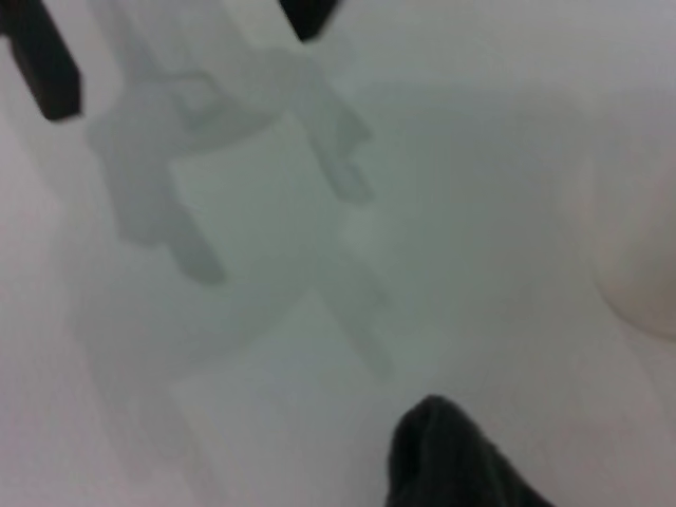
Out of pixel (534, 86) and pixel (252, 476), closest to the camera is pixel (252, 476).
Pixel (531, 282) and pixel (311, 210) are eighty-eight millimetres apart.
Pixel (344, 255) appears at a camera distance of two hundred thirty-seven millimetres.
